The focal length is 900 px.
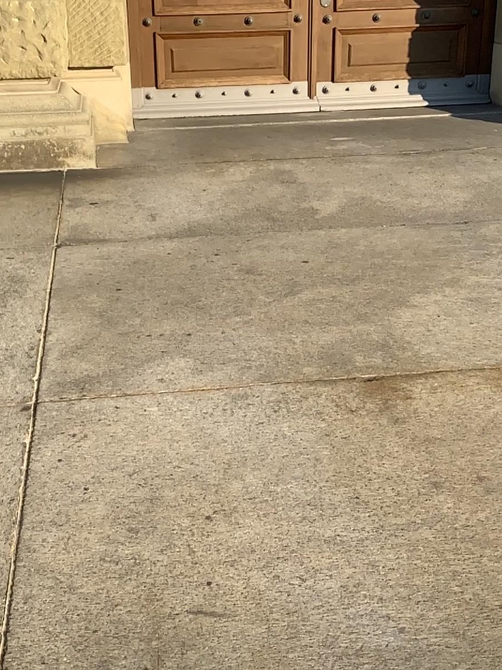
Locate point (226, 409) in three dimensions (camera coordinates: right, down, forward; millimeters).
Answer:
(-67, 199, 2433)

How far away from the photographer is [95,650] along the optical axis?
1626mm

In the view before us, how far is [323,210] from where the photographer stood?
410 centimetres

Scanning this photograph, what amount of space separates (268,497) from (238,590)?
12.5 inches

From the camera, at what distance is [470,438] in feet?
7.49

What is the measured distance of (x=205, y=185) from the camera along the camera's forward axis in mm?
4532

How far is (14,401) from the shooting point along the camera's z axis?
247cm

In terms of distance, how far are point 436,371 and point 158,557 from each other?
1121 mm

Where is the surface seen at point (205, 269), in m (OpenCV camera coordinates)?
(-0.17, -0.25, 3.40)

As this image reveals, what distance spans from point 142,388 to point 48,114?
2.76m

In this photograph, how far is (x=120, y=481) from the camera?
212cm

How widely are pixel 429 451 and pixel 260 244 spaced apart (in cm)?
163

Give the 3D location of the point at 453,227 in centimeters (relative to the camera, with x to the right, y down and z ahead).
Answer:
(87, -46, 387)

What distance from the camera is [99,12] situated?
479 centimetres

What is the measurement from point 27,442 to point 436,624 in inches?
43.5

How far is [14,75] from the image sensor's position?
15.9 ft

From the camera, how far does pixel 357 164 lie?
4.88m
